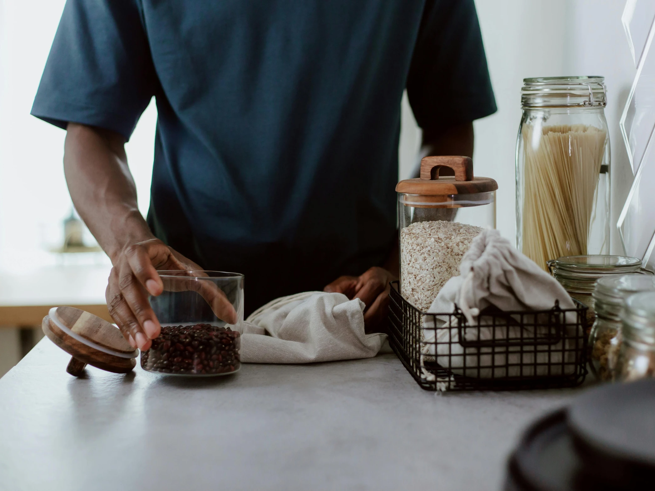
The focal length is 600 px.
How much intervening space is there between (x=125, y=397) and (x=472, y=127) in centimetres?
85

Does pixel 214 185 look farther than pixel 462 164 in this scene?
Yes

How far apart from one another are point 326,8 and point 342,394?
65 cm

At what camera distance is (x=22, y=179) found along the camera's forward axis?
2.32 m

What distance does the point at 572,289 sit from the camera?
0.66 m

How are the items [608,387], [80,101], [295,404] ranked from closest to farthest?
[608,387] → [295,404] → [80,101]

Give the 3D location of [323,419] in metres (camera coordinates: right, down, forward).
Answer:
(0.00, 0.15, 0.52)

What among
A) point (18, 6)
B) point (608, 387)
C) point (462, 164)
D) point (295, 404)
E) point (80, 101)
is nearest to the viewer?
point (608, 387)

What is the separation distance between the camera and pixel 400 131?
47.8 inches

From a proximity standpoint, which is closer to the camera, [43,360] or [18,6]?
[43,360]

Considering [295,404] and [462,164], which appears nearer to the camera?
[295,404]

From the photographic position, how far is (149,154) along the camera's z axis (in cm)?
229

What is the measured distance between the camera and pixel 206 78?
99cm

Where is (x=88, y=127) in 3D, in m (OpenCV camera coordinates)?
(-0.40, -0.20, 1.02)

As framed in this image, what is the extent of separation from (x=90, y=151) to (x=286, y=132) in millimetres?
323

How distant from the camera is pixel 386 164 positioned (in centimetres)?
113

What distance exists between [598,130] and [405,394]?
1.28 feet

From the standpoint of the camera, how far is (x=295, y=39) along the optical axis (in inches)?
38.5

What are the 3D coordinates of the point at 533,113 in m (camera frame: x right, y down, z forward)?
(0.26, -0.16, 0.75)

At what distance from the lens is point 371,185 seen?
110 cm

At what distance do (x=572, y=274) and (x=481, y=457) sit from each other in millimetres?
287

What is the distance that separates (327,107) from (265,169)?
0.48 ft

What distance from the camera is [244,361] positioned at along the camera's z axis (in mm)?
691
